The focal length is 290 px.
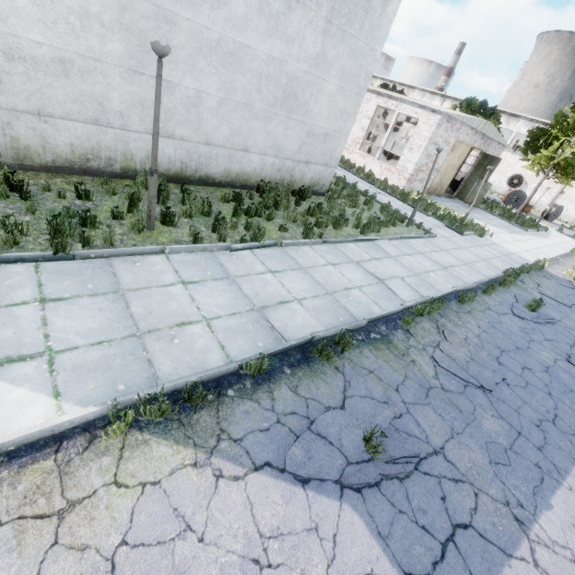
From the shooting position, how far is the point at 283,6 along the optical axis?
25.6ft

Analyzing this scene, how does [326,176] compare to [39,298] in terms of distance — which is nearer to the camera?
[39,298]

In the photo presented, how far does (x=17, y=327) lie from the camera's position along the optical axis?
12.2 ft

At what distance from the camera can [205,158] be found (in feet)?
29.8

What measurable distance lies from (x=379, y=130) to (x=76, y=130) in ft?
76.9

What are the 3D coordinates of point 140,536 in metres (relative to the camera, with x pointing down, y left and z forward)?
(2.14, 1.26, 2.54)

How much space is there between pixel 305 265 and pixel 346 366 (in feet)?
10.2

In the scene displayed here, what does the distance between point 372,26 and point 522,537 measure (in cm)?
1299

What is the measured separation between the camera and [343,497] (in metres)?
3.30

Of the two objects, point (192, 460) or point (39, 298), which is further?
point (39, 298)

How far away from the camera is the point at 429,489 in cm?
368

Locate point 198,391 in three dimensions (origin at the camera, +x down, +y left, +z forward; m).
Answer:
(1.28, 1.10, 3.65)

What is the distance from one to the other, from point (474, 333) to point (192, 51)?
9.87 metres

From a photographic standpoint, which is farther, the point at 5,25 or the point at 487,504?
the point at 5,25

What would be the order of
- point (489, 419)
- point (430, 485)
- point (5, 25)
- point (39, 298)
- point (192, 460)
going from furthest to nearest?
point (5, 25) > point (489, 419) > point (39, 298) > point (430, 485) > point (192, 460)

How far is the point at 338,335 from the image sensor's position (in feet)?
16.9

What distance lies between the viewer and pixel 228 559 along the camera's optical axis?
8.52 ft

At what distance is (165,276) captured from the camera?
5.39m

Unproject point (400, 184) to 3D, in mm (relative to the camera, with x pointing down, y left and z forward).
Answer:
(-7162, -7866, 20499)

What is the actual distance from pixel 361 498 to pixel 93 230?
251 inches

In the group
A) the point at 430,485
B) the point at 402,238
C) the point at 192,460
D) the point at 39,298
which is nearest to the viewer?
the point at 192,460

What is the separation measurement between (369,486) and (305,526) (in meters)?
0.95

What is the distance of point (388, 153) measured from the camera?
31389mm
